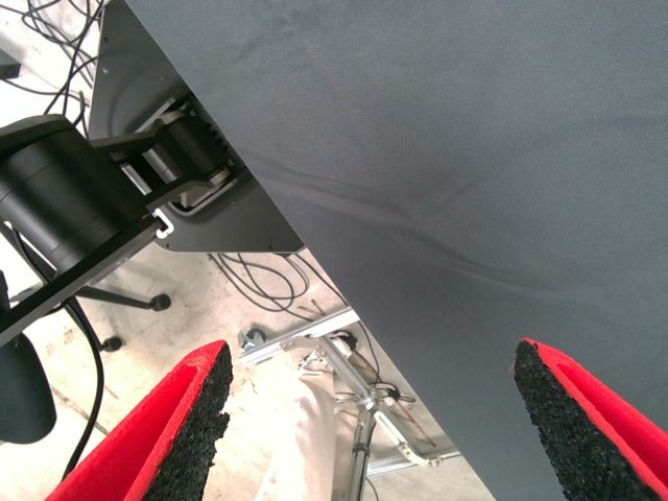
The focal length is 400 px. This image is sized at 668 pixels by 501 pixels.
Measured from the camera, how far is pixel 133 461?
6.6 cm

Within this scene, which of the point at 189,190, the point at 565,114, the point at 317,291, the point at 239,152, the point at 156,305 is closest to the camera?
the point at 565,114

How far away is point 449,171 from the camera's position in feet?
0.679

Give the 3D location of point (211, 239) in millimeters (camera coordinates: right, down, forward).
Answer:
(-303, -44, 976)

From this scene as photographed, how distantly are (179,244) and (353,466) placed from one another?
84.5 centimetres

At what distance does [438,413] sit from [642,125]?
21.6 centimetres

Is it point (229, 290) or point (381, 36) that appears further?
point (229, 290)

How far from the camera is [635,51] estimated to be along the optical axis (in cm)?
16.7

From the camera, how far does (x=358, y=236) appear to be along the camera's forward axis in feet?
0.773

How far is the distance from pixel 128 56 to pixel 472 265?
33.99 inches

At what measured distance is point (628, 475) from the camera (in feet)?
0.203

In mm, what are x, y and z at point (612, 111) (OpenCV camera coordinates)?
(124, -66, 179)

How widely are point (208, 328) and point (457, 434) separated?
1481 millimetres

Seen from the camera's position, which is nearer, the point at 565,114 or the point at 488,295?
the point at 565,114

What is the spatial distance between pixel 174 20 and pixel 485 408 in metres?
0.301

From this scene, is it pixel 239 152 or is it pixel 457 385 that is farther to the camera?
pixel 457 385

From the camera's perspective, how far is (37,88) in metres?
1.215

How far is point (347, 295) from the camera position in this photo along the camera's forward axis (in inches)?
10.18

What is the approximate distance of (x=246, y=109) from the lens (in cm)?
21.3

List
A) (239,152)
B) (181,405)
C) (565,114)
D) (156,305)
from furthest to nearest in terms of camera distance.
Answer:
(156,305) → (239,152) → (565,114) → (181,405)

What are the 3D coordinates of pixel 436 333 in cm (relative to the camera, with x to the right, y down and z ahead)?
(6.4, 4.8, 25.7)

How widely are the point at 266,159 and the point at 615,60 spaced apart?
17.0 centimetres

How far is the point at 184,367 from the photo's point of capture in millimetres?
83
